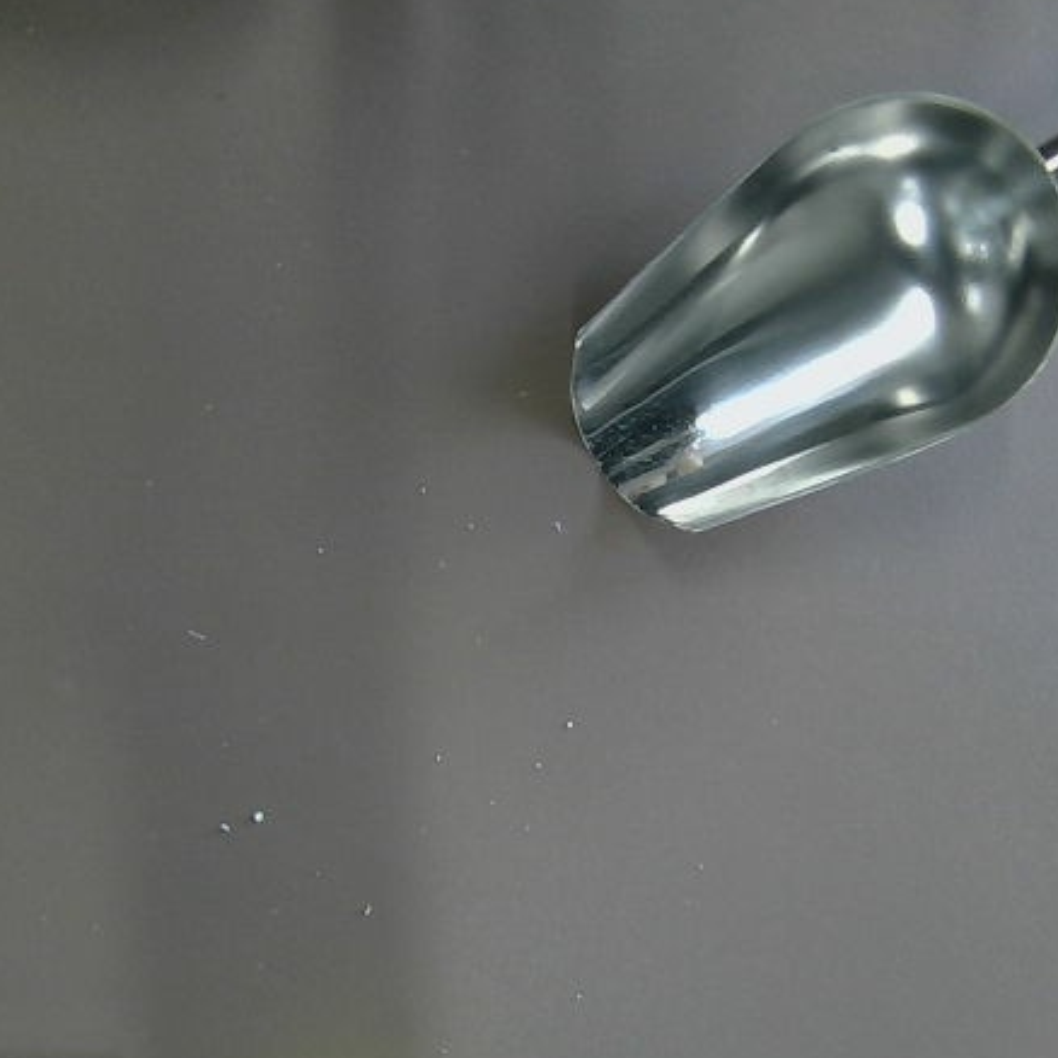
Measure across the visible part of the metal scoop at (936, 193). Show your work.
Physical size: about 8.5 cm
Endpoints: (860, 102), (1055, 336)
Apparent size = sqrt((1055 - 860)^2 + (336 - 102)^2) = 305 px
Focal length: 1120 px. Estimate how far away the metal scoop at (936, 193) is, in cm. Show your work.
Depth = focal length * physical size / apparent size = 1120 * 8.5 / 305 = 31.2 cm
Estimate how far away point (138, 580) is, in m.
0.350
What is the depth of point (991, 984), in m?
0.357
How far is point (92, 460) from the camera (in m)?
0.349
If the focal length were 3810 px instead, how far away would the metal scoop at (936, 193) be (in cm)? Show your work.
Depth = focal length * physical size / apparent size = 3810 * 8.5 / 305 = 106.2 cm
